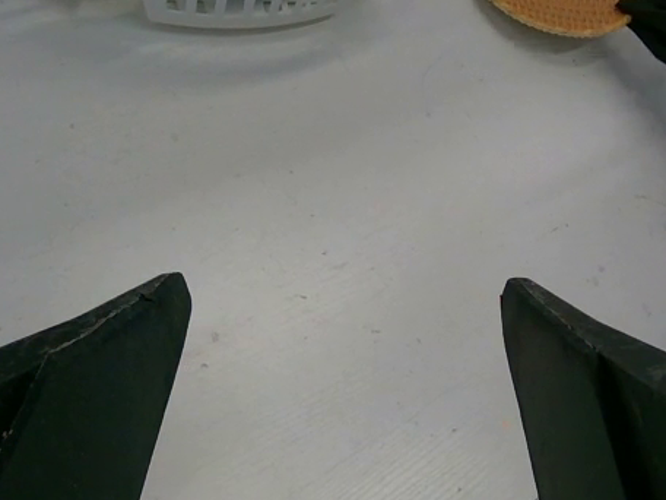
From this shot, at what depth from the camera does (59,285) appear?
0.369m

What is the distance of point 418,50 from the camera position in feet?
1.718

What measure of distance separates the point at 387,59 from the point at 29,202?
1.023ft

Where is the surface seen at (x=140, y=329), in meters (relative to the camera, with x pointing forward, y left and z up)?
(0.125, 0.041, -0.017)

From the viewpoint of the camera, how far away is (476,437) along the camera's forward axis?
404 mm

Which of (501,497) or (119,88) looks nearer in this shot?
(501,497)

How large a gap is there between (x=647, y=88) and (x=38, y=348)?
659mm

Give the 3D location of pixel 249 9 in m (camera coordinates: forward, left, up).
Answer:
(0.444, 0.066, 0.189)

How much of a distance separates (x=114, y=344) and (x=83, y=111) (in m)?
0.352

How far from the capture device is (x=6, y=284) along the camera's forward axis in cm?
36.1

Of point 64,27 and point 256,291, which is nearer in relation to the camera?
point 256,291

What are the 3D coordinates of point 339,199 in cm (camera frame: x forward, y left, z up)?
(44.4, -0.6, 3.9)

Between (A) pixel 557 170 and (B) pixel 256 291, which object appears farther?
(A) pixel 557 170

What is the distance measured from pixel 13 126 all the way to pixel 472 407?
0.375m

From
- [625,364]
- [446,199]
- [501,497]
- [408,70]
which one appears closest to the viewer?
[625,364]

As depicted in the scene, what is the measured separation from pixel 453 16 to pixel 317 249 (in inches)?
11.59

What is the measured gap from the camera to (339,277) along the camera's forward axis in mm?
420

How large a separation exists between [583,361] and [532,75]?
0.522m

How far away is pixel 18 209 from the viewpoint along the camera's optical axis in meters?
0.379

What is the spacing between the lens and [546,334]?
0.111 meters

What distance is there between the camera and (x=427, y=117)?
1.628ft

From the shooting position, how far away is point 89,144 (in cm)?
40.8

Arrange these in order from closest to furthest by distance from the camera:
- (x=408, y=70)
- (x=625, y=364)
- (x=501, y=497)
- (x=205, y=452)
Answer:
(x=625, y=364)
(x=205, y=452)
(x=501, y=497)
(x=408, y=70)
